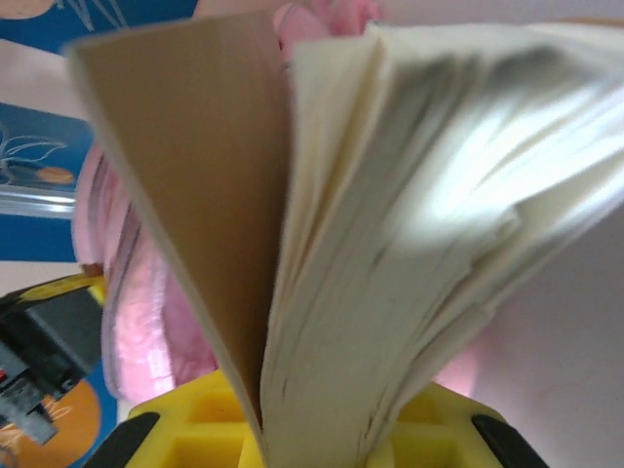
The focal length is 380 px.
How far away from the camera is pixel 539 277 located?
23.3 cm

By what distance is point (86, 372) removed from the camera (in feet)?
0.80

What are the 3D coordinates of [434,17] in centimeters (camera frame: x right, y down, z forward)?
(10.5, -18.1, 31.8)

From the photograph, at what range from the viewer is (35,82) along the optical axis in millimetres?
536

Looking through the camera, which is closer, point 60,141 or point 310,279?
point 310,279

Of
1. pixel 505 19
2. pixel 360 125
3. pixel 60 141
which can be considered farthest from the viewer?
pixel 60 141

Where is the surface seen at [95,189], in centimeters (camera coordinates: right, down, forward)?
(-13.1, -2.6, 23.3)

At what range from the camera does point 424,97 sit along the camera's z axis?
0.05 m

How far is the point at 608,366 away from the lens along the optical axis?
0.655 feet

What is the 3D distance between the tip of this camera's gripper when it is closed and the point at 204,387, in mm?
31

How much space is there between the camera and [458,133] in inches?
1.95

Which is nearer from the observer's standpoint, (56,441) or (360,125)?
(360,125)

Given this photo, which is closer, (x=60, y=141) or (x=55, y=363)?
(x=55, y=363)

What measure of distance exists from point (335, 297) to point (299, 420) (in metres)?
0.02

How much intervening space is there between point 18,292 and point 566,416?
1.117ft

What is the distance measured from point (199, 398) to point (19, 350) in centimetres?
22.4

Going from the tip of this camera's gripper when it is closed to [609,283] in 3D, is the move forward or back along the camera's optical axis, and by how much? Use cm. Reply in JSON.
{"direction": "forward", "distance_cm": 10.9}

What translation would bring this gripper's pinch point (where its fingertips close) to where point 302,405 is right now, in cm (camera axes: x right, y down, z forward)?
(-0.3, -0.9, -3.7)

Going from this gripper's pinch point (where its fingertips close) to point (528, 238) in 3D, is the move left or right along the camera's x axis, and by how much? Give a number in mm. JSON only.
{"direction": "right", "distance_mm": 30}

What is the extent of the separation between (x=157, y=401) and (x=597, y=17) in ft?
0.95

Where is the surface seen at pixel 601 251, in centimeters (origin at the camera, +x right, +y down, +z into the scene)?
(16.0, 1.0, 20.7)

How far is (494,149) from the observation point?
5.1 cm

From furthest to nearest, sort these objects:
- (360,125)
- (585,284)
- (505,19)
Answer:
(505,19)
(585,284)
(360,125)

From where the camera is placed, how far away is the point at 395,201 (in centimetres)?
5.1

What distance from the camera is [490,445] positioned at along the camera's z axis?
5.6 cm

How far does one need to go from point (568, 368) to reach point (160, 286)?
0.23 m
